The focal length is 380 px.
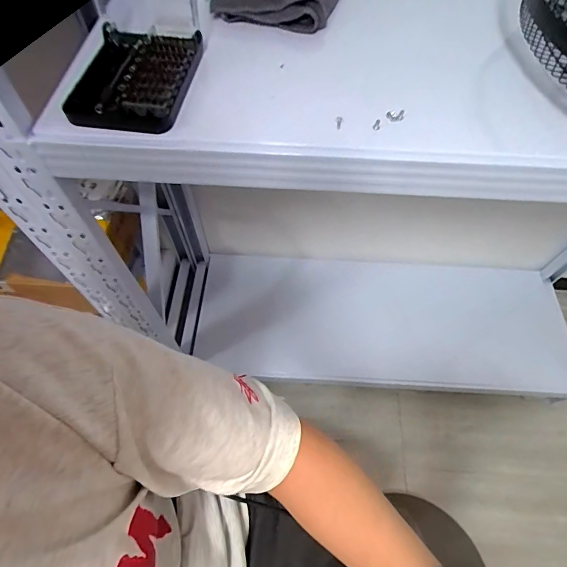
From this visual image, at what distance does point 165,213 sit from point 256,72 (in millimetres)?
538

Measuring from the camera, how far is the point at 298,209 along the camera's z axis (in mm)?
1057

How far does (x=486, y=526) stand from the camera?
3.284 ft

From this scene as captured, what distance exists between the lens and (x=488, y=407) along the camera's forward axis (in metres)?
1.104

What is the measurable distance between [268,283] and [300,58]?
71.7cm

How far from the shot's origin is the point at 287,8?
49.5cm

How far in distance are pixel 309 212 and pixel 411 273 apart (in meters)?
0.391

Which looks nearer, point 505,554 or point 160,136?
point 160,136

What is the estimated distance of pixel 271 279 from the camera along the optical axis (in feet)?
3.917

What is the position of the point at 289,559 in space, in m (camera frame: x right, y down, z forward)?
(0.009, 0.394, 0.536)

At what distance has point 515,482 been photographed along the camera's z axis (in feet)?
3.356

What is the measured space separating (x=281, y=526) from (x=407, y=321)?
0.788m

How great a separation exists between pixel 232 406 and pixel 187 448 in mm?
47

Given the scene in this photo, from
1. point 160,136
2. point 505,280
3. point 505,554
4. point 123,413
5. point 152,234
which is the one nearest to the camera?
point 123,413

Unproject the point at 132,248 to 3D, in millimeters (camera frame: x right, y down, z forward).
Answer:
(-455, -106, 1137)

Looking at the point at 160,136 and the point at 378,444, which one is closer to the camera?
the point at 160,136

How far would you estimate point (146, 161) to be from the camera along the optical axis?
15.48 inches

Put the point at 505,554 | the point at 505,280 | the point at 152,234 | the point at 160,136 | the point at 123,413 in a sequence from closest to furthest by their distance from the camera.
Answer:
1. the point at 123,413
2. the point at 160,136
3. the point at 152,234
4. the point at 505,554
5. the point at 505,280

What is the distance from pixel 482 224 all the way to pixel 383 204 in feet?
0.980

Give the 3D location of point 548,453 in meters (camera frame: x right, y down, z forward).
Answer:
(0.749, 0.480, 1.064)

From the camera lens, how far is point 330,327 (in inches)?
47.52

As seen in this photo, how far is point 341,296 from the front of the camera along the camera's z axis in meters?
1.203

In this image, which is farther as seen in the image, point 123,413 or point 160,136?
point 160,136
